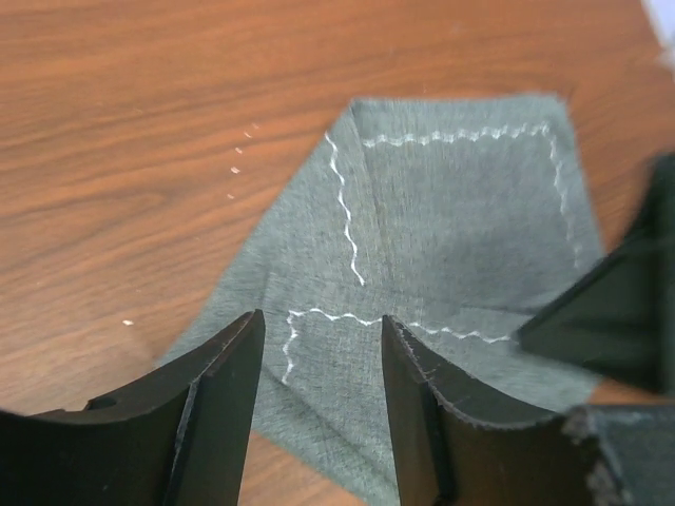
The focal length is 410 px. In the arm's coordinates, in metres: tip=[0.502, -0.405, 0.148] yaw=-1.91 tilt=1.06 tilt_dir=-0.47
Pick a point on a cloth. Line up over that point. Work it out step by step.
Cloth: pixel (439, 215)
Going straight down, the gripper lands at: (287, 332)
Gap right in the picture ≈ 0.110 m
Gap up in the picture ≈ 0.085 m
Picture right, in the arm's axes = (cos(yaw), sin(yaw)) = (cos(-1.91), sin(-1.91)) = (-0.333, -0.943)
Picture up, in the arm's axes = (-sin(yaw), cos(yaw)) = (0.943, -0.333)
Move = gap right · picture right + gap up · picture up = 0.110 · (-0.333, -0.943) + 0.085 · (0.943, -0.333) = (0.044, -0.132) m
Target = tip + move = (0.502, -0.405) + (0.044, -0.132) = (0.546, -0.537) m
Length of the move = √(0.044² + (-0.132)²) = 0.139 m
Lined up already (within 0.02 m)? 0.139 ≥ 0.02, so no
